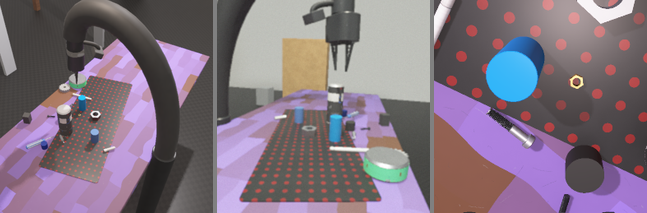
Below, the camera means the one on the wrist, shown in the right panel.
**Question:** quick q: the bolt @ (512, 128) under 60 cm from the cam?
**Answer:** yep

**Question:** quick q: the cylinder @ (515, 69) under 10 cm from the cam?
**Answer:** nope

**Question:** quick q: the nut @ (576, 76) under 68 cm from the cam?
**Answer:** yep

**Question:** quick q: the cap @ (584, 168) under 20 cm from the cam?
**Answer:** nope

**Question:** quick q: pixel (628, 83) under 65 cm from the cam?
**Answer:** yep

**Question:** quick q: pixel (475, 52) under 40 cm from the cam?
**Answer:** yep

